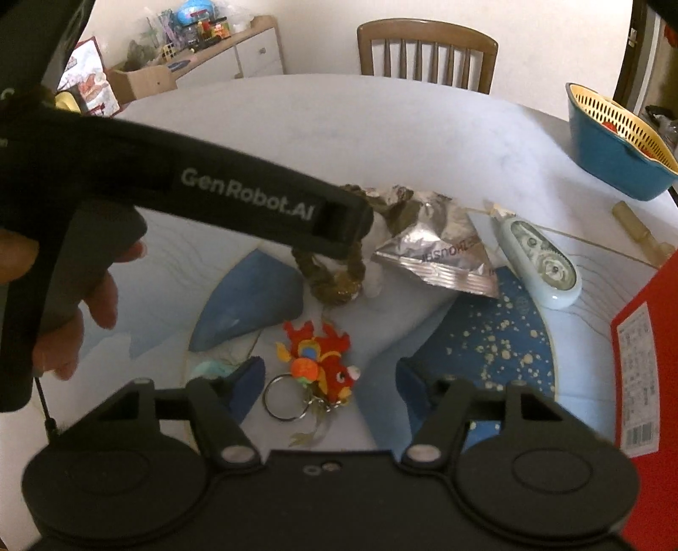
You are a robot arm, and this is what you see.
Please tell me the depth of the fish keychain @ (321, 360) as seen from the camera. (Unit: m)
Approx. 0.173 m.
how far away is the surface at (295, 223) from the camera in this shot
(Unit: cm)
Approx. 9.3 cm.
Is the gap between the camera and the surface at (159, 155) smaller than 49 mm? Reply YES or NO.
NO.
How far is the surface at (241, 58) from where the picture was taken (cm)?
Approx. 76.3 cm.
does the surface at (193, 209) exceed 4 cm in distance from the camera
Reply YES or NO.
YES.
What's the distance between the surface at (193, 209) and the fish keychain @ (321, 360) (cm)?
Approx. 11.7 cm.
